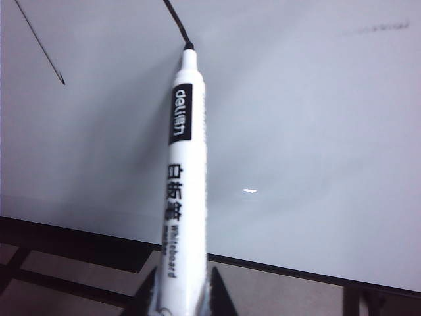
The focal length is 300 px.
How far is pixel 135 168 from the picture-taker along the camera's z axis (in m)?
0.249

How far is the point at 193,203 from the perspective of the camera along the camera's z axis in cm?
10.3

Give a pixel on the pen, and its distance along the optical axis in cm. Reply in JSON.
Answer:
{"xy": [183, 165], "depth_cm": 10.9}

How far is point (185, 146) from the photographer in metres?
0.113

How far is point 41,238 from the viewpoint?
419 mm

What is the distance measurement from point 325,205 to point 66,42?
0.653 feet

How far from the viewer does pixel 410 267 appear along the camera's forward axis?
0.259m

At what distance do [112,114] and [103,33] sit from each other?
6.0 centimetres

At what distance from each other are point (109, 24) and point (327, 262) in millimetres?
268

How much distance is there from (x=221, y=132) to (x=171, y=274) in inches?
4.45

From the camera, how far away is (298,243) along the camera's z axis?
10.73 inches

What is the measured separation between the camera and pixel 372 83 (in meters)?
0.141

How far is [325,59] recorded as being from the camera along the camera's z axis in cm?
13.8

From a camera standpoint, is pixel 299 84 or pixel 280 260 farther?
pixel 280 260

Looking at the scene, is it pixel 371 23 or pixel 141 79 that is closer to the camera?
pixel 371 23

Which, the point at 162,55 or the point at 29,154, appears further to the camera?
the point at 29,154

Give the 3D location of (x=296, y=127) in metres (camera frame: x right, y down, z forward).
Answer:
(0.047, -0.017, 0.172)

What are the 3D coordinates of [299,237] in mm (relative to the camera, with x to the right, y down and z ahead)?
(75, 71, 264)
